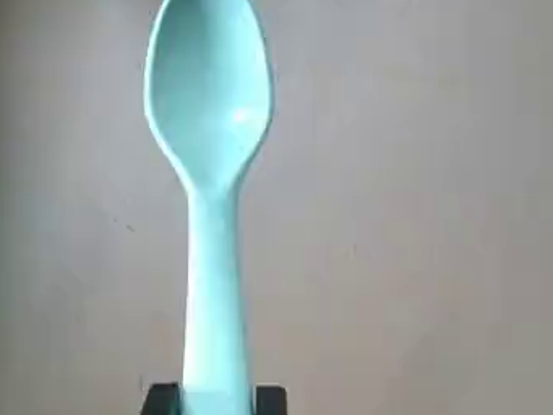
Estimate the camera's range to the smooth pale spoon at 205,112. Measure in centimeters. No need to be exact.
17 cm.
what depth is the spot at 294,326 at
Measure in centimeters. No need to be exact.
33 cm.
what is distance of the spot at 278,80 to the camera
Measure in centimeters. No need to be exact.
30 cm.
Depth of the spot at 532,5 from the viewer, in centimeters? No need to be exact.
24 cm.
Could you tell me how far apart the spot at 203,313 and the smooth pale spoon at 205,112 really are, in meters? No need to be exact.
0.06 m.
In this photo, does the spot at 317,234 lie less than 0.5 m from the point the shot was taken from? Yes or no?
Yes.
